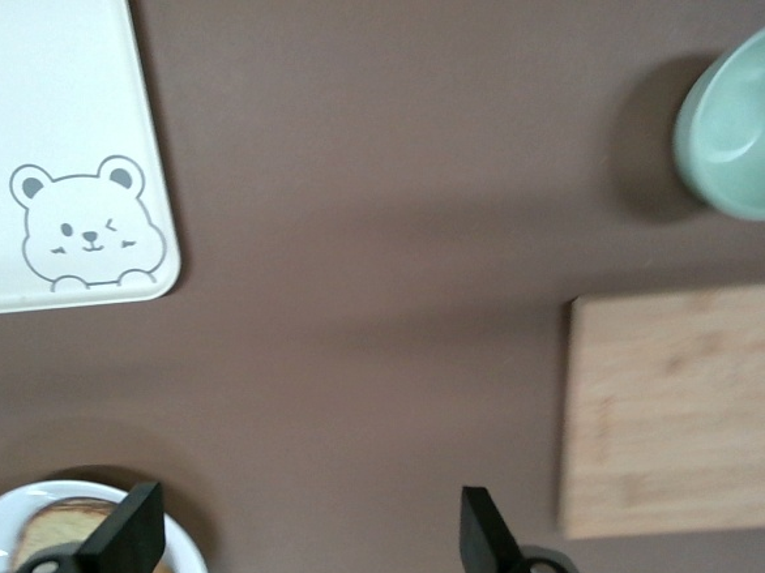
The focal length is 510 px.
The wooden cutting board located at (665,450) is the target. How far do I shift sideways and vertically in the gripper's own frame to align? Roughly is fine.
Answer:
Go 29 cm right and 9 cm down.
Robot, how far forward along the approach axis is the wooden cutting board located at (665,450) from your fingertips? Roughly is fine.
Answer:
27 cm forward.
